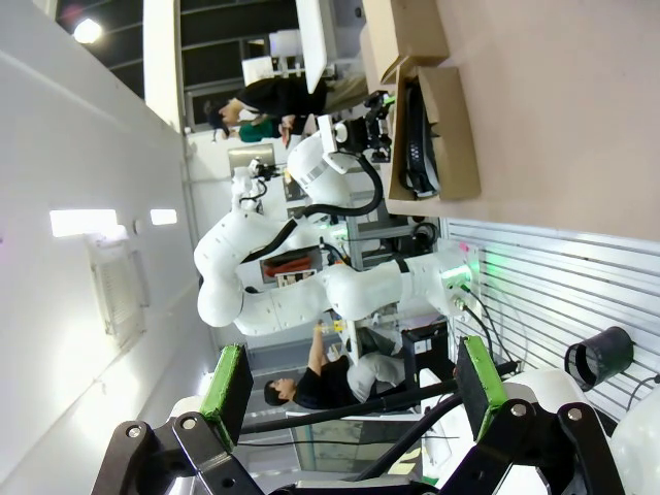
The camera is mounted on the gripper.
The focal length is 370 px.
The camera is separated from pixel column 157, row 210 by 172.1 in.
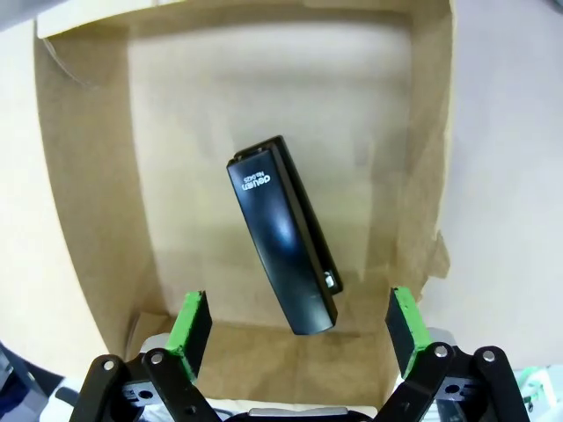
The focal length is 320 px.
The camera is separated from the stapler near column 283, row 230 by 6.9 in.
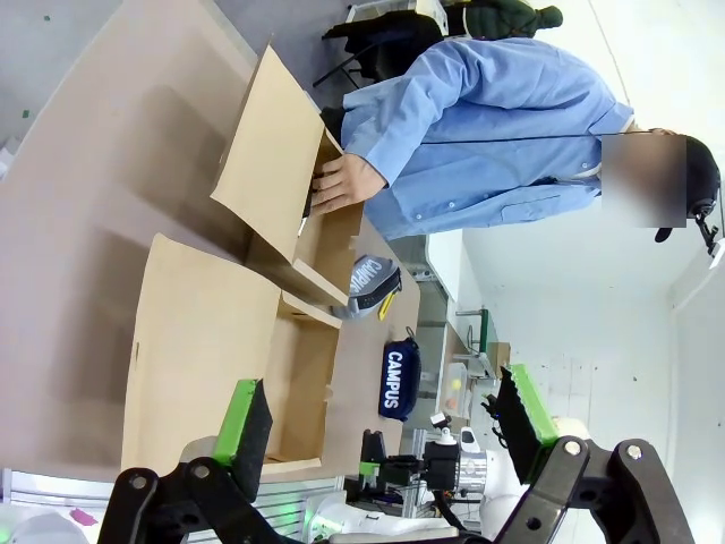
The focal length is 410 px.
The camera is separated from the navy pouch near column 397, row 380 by 42.5 in.
